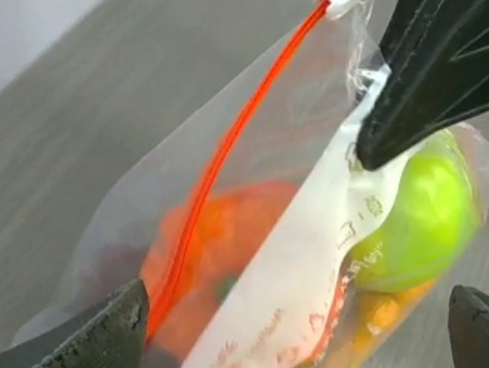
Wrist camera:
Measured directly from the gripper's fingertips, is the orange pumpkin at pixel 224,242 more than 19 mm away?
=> yes
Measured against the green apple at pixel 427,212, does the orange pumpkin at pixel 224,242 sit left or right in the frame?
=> left
